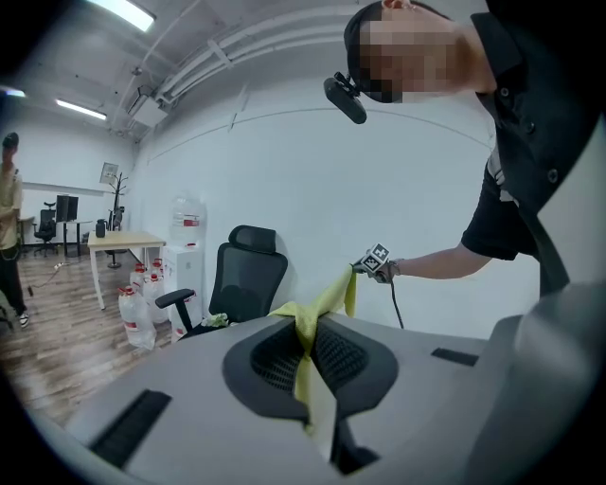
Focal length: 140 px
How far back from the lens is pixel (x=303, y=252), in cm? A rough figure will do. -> 95
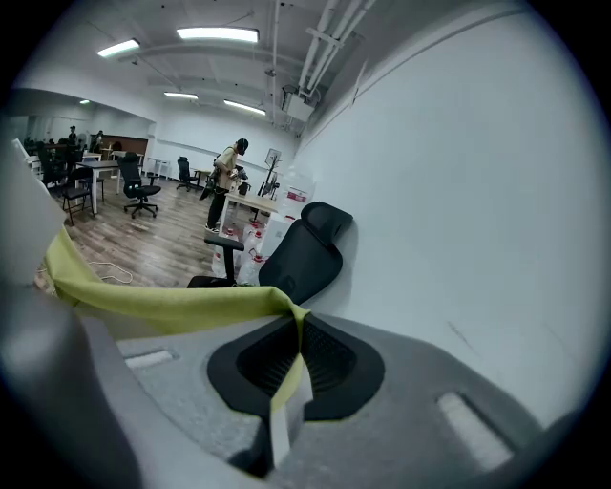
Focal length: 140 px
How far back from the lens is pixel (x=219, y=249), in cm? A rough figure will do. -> 146
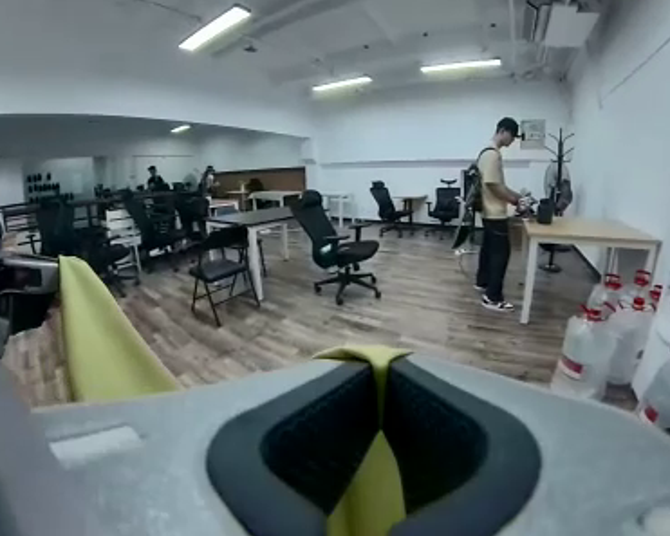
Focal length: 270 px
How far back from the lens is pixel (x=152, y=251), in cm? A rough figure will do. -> 408
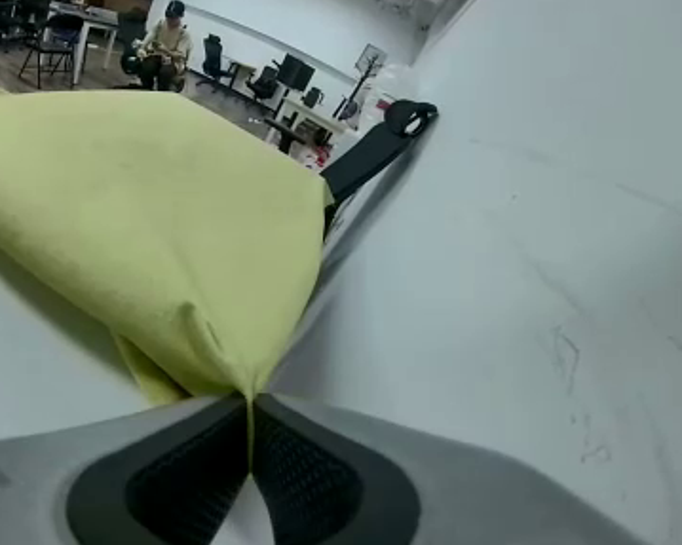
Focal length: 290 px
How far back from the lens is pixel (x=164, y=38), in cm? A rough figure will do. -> 200
